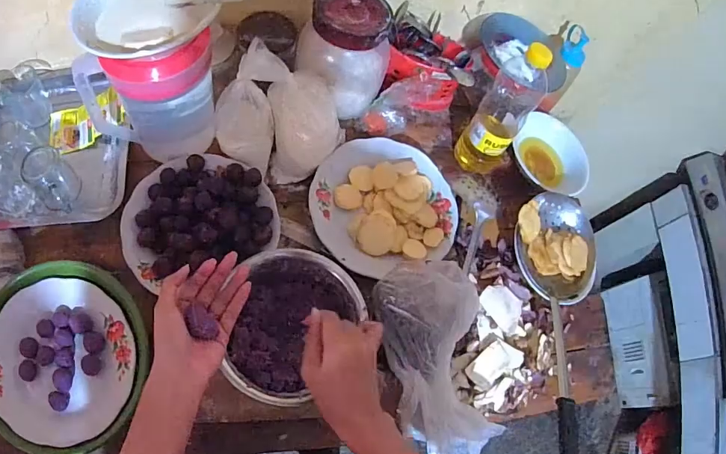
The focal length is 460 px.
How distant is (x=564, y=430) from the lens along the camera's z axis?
1.441 m

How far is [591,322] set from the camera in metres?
0.716

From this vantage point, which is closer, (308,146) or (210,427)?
(210,427)

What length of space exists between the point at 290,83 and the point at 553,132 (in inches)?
18.65

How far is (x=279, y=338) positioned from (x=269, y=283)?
0.070 m

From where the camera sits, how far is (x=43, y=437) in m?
0.399

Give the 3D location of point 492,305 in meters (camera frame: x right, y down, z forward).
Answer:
(0.184, 0.103, 0.622)

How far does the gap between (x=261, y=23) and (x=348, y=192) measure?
0.285 meters

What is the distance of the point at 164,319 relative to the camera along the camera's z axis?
38.3 centimetres

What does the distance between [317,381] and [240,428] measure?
0.207 metres

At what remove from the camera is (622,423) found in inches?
59.05

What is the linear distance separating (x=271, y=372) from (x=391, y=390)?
0.549ft

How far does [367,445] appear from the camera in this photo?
0.370 m

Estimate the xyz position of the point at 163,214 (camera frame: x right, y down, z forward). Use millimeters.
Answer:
(-260, -20, 567)

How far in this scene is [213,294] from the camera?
17.16 inches

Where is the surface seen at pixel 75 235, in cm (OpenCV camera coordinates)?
(-40.1, 0.2, 55.9)

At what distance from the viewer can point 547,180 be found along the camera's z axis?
29.66 inches

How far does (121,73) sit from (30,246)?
30.9 centimetres

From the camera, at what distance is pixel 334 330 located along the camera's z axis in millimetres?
411
